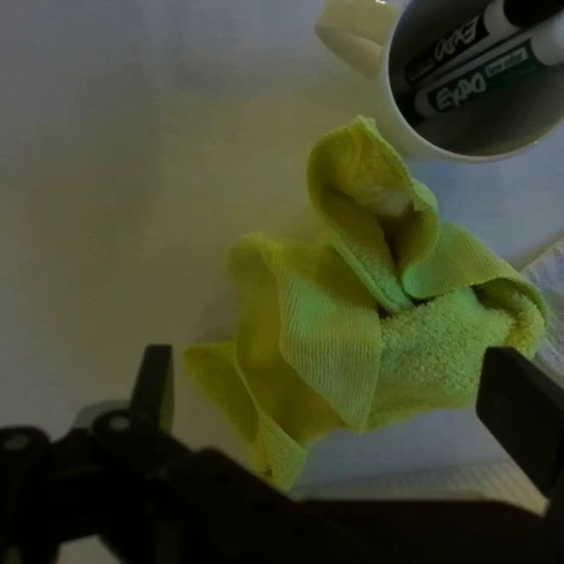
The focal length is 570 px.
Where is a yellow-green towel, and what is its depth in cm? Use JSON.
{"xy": [366, 345], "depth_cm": 26.7}
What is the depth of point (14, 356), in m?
0.399
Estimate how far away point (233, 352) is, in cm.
36.0
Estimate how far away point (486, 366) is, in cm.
15.7
